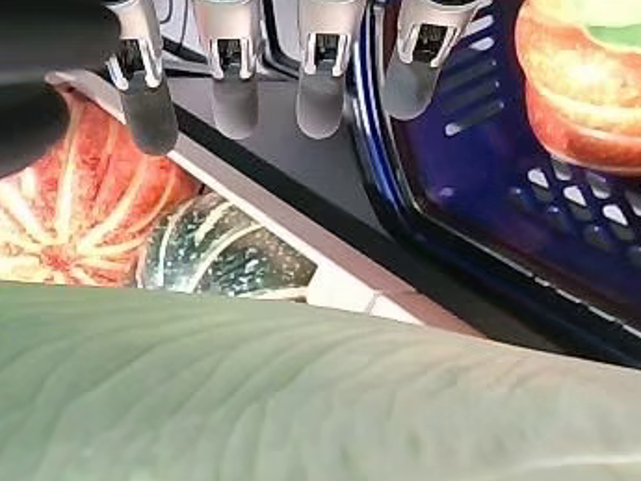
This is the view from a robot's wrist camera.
Quick one: depth of the surface at (428, 465)?
(A) 10.7 centimetres
(B) 22.8 centimetres
Answer: (A) 10.7 centimetres
From this vantage point, how far off is the surface at (472, 208)?
(A) 43.0 centimetres
(B) 76.4 centimetres
Answer: (A) 43.0 centimetres
is the surface at (437, 112) further away than 20 centimetres from cam
(A) Yes
(B) No
Answer: (A) Yes
The surface at (619, 377): more than 7 centimetres from the lens or not?
(A) No
(B) Yes
Answer: (B) Yes
How much distance separates the camera from the surface at (560, 457)?
(A) 11.4 centimetres
(B) 49.4 centimetres
(C) 23.8 centimetres
(D) 5.5 centimetres
Answer: (A) 11.4 centimetres
Quick one: depth of the surface at (143, 225)?
(A) 83.8 centimetres
(B) 47.9 centimetres
(C) 27.4 centimetres
(D) 146.6 centimetres
Answer: (B) 47.9 centimetres
What distance is the surface at (307, 361) from the camera at?
(A) 22.1 centimetres
(B) 11.8 centimetres
Answer: (B) 11.8 centimetres
